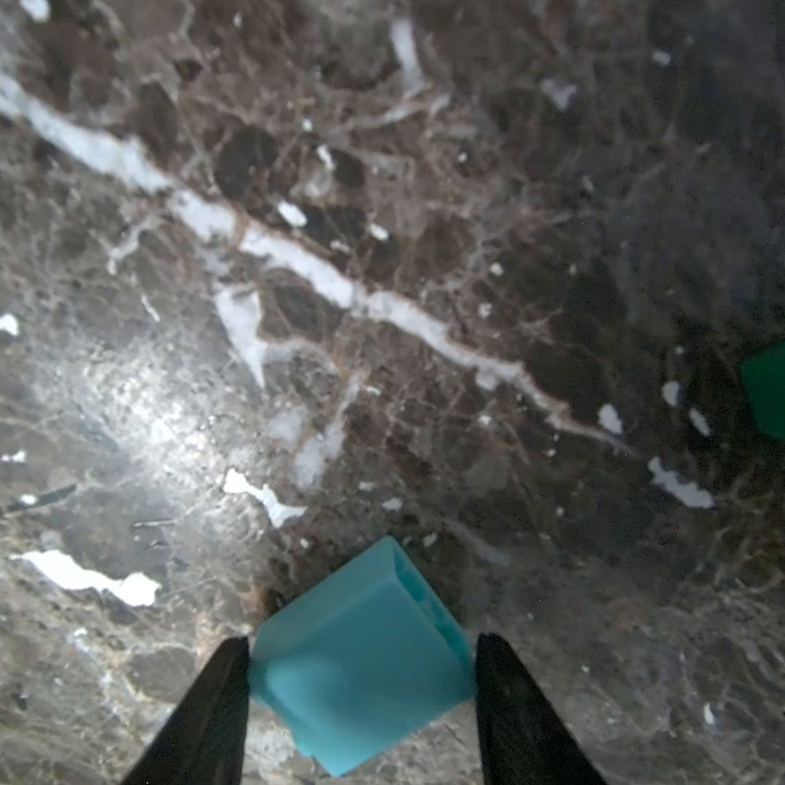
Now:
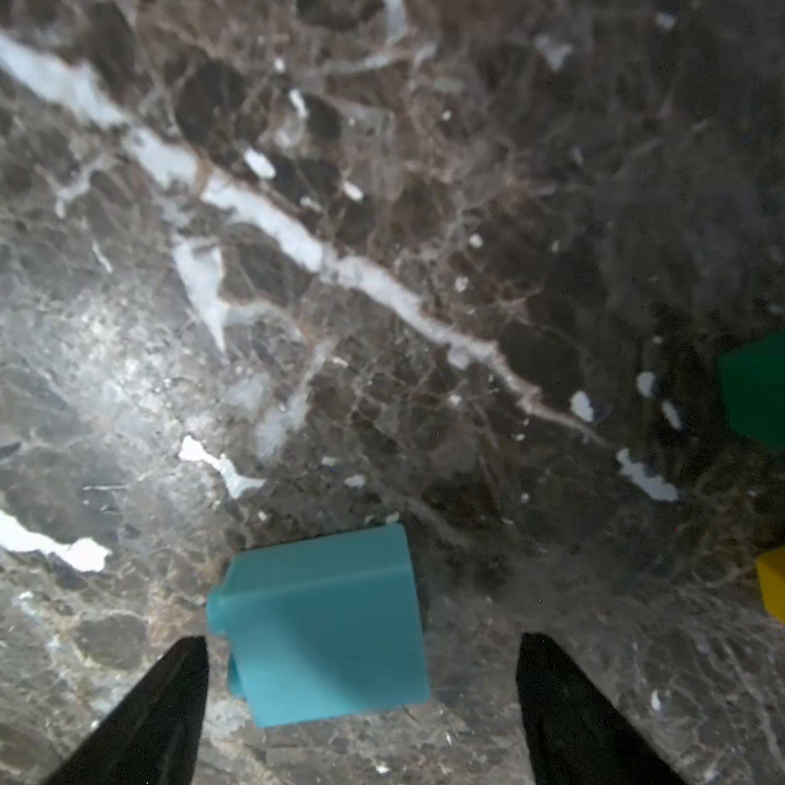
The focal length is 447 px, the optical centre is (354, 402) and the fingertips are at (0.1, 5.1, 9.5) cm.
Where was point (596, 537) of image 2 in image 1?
[634, 547]
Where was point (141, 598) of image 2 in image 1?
[190, 630]
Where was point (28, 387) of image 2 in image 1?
[83, 432]
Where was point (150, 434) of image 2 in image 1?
[196, 469]
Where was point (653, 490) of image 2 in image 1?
[688, 497]
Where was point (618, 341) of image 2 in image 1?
[641, 354]
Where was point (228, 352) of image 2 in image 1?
[268, 388]
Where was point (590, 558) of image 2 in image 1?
[630, 569]
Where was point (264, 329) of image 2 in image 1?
[300, 364]
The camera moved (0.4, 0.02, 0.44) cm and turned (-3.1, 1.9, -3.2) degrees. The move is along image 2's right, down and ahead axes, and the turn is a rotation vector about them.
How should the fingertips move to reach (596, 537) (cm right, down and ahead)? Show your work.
In image 1: (634, 547)
Lens distortion: small
Without the rotation = (634, 547) rotated by (3.1, -1.9, 3.2) degrees = (602, 533)
Shift in x = 602 - 596 = 6 px, too small to triangulate
Depth by eye ≈ 10.1 cm
Right of the camera ≈ 5.5 cm
Down from the camera ≈ 2.8 cm
Offset = (right, down, depth) - fingertips = (5.5, 2.8, 10.1) - (0.1, 5.1, 9.5) = (5.4, -2.3, 0.6) cm
Would closing now pinch that exact spot? no
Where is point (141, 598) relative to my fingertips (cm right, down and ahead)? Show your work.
In image 1: (190, 630)
Lens distortion: small
Without the rotation = (190, 630) rotated by (3.1, -1.9, 3.2) degrees = (166, 593)
Shift in x = 166 - 141 = 25 px
Pixels from centre = 166 - 354 = -188 px
Depth = (focal length * move right - pixels from centre * move ahead) / shift = (447 * 0.4 - (-188) * 0.44) / 25 = (178.8 - (-82.72)) / 25 = 261.52 / 25 = 10.5 cm
Right of the camera ≈ -5.0 cm
Down from the camera ≈ 4.3 cm
Offset = (right, down, depth) - fingertips = (-5.0, 4.3, 10.5) - (0.1, 5.1, 9.5) = (-5.1, -0.8, 1.0) cm
Would closing now pinch that exact spot? no
